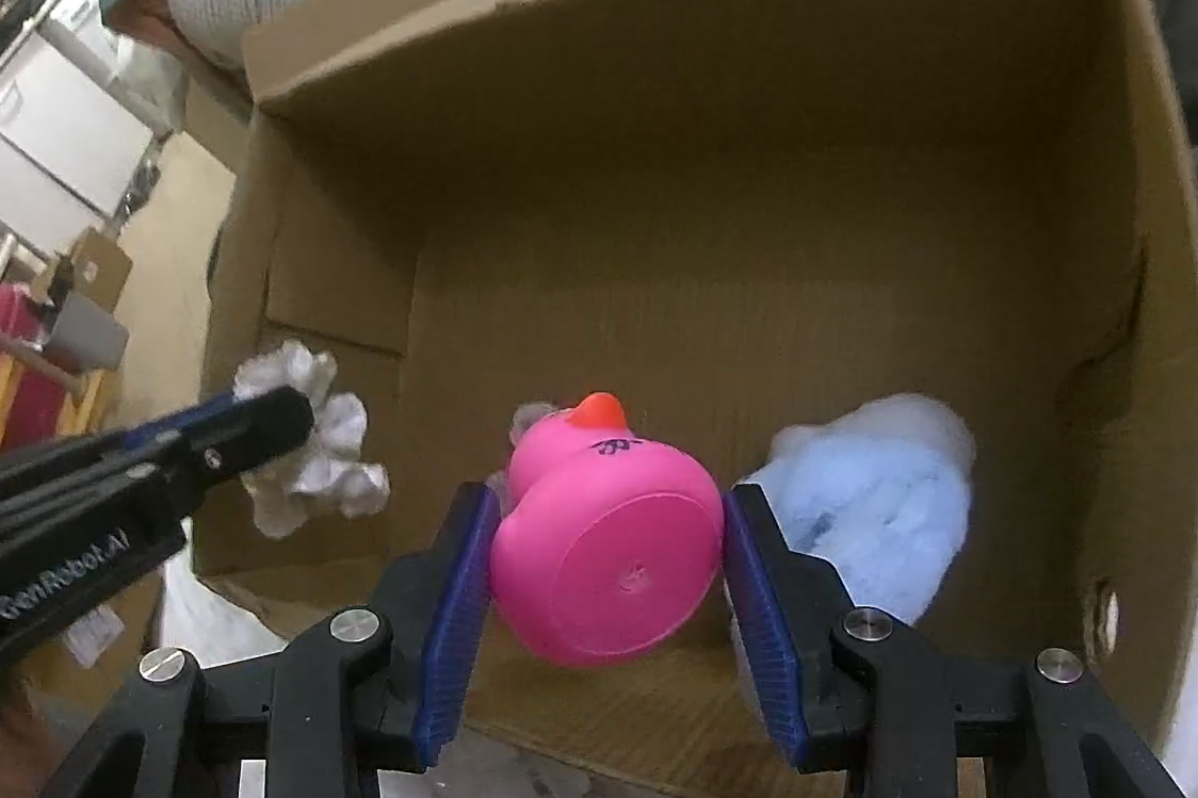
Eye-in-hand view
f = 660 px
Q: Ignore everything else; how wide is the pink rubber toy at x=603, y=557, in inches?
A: 1.7 inches
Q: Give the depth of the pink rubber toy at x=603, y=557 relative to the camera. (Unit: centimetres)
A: 10.2 centimetres
